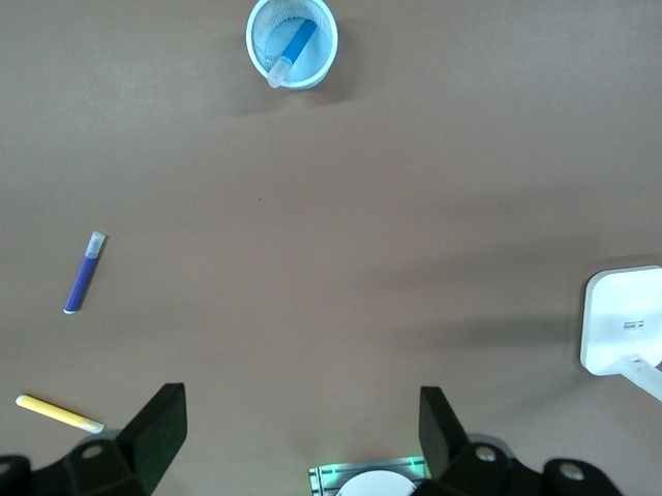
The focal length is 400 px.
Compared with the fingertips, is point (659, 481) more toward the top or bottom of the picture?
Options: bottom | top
bottom
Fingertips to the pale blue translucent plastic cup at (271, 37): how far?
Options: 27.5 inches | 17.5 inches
17.5 inches
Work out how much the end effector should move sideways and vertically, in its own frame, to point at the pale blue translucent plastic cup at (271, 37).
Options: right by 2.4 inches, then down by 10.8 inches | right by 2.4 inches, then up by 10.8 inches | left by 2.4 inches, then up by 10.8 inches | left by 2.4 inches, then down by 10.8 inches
left by 2.4 inches, then up by 10.8 inches
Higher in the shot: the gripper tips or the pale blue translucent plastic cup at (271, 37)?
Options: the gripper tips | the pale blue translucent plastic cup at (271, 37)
the pale blue translucent plastic cup at (271, 37)
